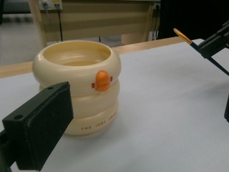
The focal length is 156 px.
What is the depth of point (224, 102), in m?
0.301
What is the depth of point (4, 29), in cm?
265.0
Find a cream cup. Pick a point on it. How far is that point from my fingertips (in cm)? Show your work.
Where the fingertips would meet: at (146, 88), depth ≈ 11.2 cm
Cream cup: at (77, 82), depth ≈ 15.9 cm
Forward = object depth - fingertip depth = 15.9 - 11.2 = 4.7 cm
Right of the fingertips ≈ -6.6 cm
Down from the fingertips ≈ -0.5 cm
Total distance = √(forward² + right² + down²) = √(4.7² + (-6.6)² + (-0.5)²) = 8.1 cm
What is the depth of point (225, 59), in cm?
47.6
